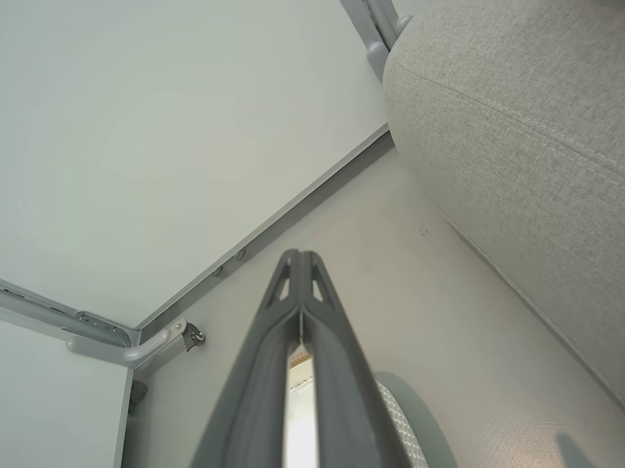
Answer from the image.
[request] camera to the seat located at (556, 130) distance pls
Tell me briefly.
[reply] That's 7.8 inches.
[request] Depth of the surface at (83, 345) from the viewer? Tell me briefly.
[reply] The camera is 28.2 inches from the surface at (83, 345).
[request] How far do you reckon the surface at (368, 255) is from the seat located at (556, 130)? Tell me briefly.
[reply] I get 18.4 inches.
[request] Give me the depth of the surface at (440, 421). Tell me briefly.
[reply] 17.2 inches.
